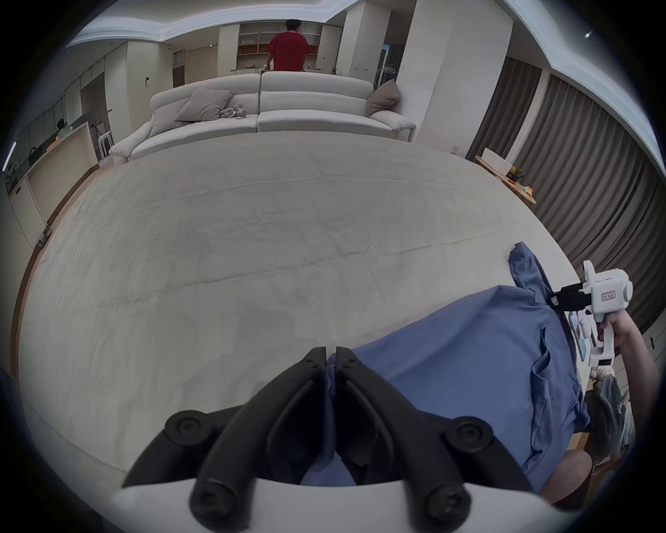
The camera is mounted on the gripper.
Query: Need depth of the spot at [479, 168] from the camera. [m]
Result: around 0.805 meters
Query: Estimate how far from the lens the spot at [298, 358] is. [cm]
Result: around 16.1 centimeters
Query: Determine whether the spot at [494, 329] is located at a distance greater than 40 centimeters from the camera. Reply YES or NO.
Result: NO
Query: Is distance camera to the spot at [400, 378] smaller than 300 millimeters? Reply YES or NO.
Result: YES
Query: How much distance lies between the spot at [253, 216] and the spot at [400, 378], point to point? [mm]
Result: around 267 millimeters
